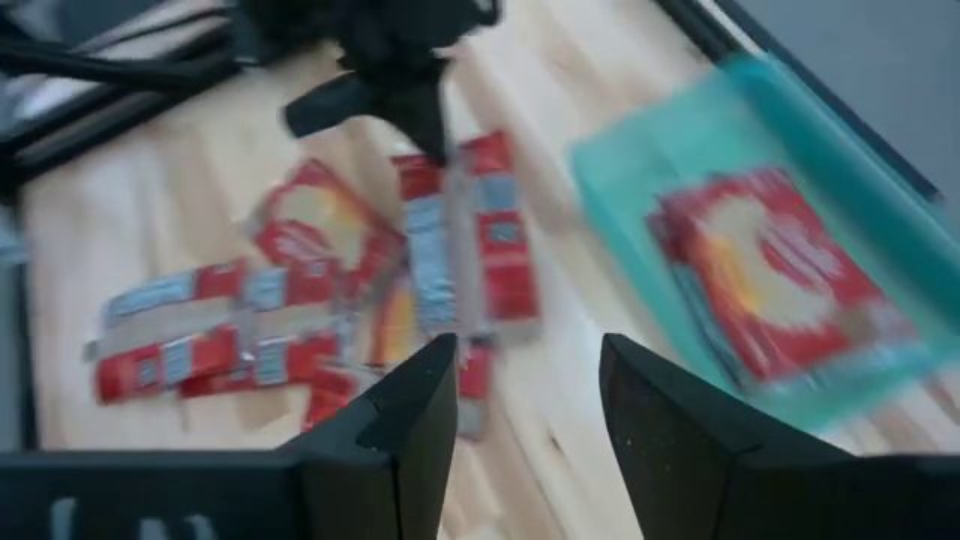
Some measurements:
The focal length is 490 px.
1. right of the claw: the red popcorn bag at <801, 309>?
Yes.
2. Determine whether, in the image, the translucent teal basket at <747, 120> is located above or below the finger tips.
The translucent teal basket at <747, 120> appears above the finger tips in the image.
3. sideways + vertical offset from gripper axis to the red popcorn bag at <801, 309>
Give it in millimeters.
It's 199 millimeters right and 81 millimeters down.
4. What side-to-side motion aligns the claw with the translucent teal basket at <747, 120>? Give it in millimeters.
221 millimeters right.
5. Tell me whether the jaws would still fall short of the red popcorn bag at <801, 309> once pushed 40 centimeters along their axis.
No.
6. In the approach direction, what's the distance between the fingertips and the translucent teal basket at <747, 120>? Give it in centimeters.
35.6 centimeters in the pointing direction.
